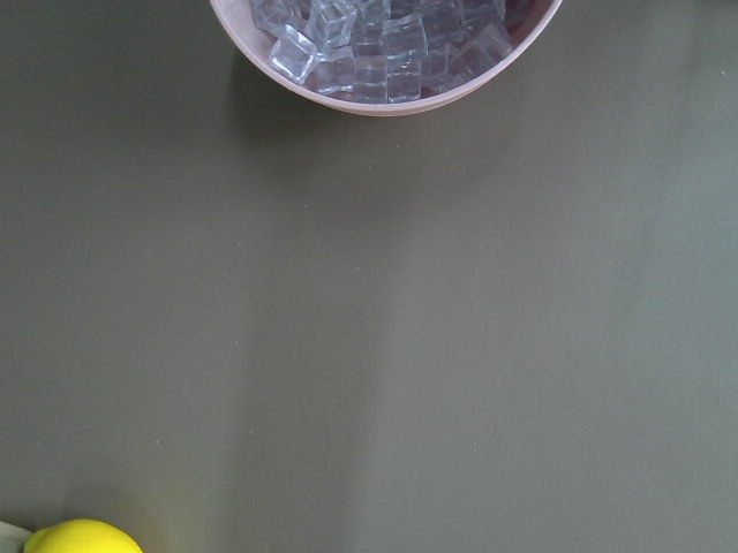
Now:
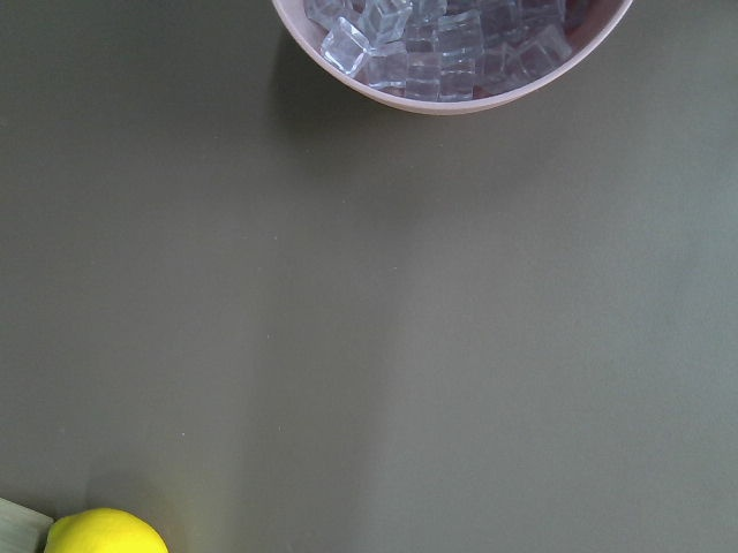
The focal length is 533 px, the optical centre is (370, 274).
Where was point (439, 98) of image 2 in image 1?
[388, 100]
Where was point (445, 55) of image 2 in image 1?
[391, 58]
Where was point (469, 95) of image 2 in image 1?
[418, 95]
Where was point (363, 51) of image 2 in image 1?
[311, 57]
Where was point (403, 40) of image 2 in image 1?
[350, 45]
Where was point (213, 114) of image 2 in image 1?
[173, 125]
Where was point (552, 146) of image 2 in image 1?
[506, 143]
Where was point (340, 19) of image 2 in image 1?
[287, 27]
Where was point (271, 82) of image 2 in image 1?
[228, 91]
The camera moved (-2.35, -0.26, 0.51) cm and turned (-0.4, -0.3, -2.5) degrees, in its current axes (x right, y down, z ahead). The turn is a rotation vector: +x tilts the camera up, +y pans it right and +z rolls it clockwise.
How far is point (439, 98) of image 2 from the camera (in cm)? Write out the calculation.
Same point in image 1: (388, 100)
Lens distortion: small
Without the rotation = (388, 100) rotated by (0.4, 0.3, 2.5) degrees = (399, 97)
Parallax in x = 399 - 439 = -40 px
Pixels from centre = 399 - 370 = 29 px
Depth = (focal length × move right - pixels from centre × move ahead) / parallax = (533 × (-2.35) - 29 × 0.51) / (-40) = (-1252.55 - 14.79) / (-40) = -1267.34 / (-40) = 31.7 cm
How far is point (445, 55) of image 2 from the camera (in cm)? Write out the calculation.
Same point in image 1: (391, 58)
Lens distortion: small
Without the rotation = (391, 58) rotated by (0.4, 0.3, 2.5) degrees = (403, 55)
Parallax in x = 403 - 445 = -42 px
Pixels from centre = 403 - 370 = 33 px
Depth = (focal length × move right - pixels from centre × move ahead) / parallax = (533 × (-2.35) - 33 × 0.51) / (-42) = (-1252.55 - 16.83) / (-42) = -1269.38 / (-42) = 30.2 cm
